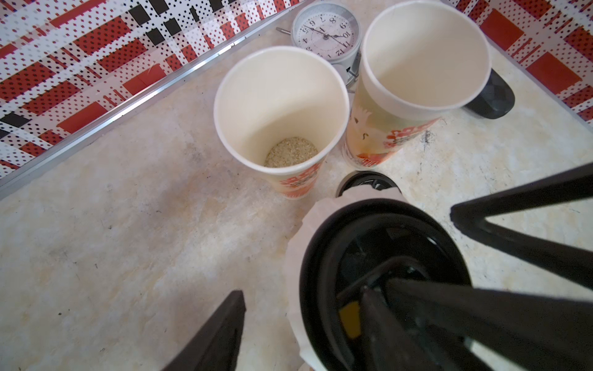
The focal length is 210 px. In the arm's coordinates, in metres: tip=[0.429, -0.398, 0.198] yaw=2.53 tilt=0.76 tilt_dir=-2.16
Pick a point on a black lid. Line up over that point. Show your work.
Black lid: pixel (320, 257)
Spot straight below the gripper: (300, 297)
Offset right in the picture ≈ 0.010 m
Offset up in the picture ≈ 0.017 m
Picture right, in the arm's axes = (cos(yaw), sin(yaw)) = (cos(2.53), sin(2.53)) = (-0.819, 0.574)
Picture up, in the arm's axes = (-sin(yaw), cos(yaw)) = (-0.574, -0.819)
Move = offset right * picture right + offset up * picture up = 0.010 * (-0.819, 0.574) + 0.017 * (-0.574, -0.819) = (-0.018, -0.008) m
New position = tip + move = (0.429, -0.398) + (-0.018, -0.008) = (0.411, -0.406) m
Length of the move = sqrt((-0.018)^2 + (-0.008)^2) = 0.01970 m
Lined up before the move (within 0.02 m)? 0.01970 < 0.02, so yes
